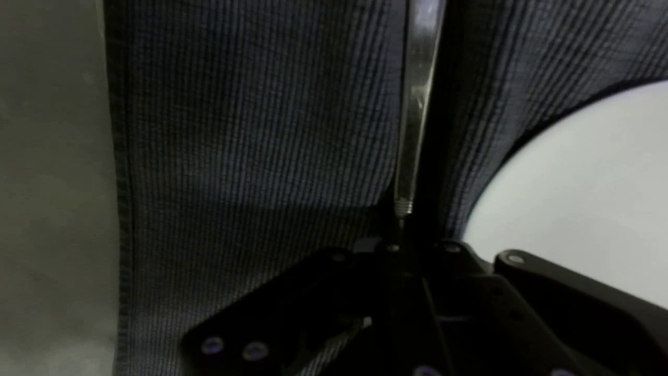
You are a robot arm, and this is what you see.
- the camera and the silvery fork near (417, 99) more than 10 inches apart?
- no
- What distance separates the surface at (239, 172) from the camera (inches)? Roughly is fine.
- 7 inches
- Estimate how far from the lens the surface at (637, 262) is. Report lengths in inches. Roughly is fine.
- 6 inches
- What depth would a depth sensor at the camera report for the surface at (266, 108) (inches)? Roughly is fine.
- 6 inches
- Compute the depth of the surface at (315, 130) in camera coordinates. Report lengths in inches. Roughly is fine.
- 6 inches
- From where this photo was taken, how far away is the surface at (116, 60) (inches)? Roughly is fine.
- 6 inches
